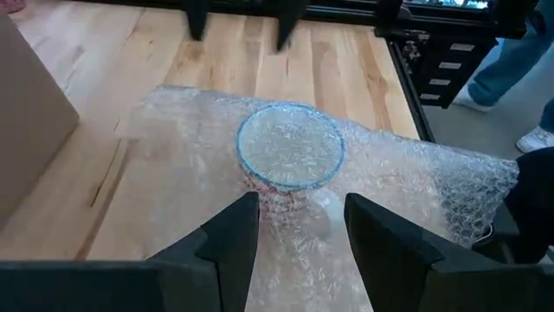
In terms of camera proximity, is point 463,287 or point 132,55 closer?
point 463,287

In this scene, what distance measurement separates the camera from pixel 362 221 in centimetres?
9.0

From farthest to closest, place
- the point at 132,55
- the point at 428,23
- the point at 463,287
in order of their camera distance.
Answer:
the point at 428,23 > the point at 132,55 > the point at 463,287

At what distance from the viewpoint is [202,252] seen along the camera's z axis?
0.06 meters

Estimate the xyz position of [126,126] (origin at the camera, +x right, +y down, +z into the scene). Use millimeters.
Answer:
(-186, -40, 340)

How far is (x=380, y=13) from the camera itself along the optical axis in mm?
517

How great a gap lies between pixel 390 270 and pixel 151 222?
252mm

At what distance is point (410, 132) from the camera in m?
0.38

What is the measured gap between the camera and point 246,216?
8.4cm

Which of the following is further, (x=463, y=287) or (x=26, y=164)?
(x=26, y=164)

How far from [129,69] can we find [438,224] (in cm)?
44.1

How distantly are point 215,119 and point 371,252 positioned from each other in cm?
30.7

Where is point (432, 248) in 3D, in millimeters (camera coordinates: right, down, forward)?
(35, 21, 64)

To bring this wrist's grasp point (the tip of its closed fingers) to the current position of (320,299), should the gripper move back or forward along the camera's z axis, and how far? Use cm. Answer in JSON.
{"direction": "forward", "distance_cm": 13.1}

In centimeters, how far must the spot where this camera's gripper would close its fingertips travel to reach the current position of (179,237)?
19.5

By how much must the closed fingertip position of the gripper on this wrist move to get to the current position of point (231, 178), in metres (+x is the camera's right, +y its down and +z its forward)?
(-0.063, 0.002, 0.199)

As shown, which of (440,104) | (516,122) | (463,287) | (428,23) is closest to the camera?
(463,287)

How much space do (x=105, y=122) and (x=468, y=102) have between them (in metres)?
1.71

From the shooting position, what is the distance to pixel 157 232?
0.27 m

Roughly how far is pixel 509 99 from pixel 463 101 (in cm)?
35.7

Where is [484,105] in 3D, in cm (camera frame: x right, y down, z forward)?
(108.7, -28.5, 147.2)

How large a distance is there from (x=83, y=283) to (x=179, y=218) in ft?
0.84

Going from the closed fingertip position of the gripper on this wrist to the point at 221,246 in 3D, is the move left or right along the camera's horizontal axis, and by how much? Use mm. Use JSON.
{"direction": "left", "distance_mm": 24}

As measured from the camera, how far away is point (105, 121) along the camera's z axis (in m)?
0.34

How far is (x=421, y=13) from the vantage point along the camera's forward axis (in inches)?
21.36

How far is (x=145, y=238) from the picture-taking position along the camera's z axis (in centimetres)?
26.1
